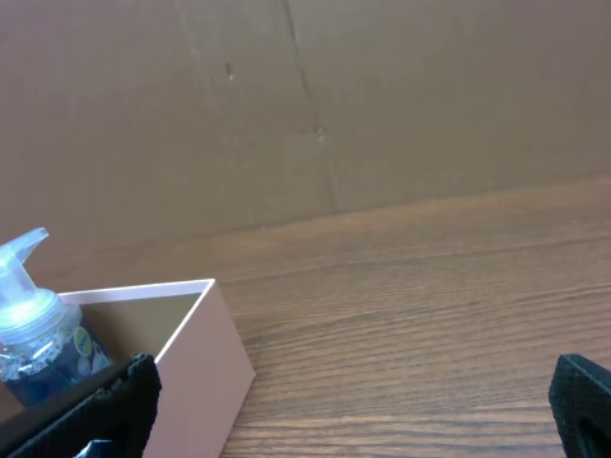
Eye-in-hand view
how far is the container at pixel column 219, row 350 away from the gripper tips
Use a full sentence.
From the fingertips, the distance to the container at pixel column 219, row 350 comes to 24.8 centimeters.
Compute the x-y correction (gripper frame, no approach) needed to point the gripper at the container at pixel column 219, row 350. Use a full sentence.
In the tool frame, pointing the fingers straight at the container at pixel column 219, row 350 calls for a shift of 10.0 centimeters left and 14.5 centimeters down.
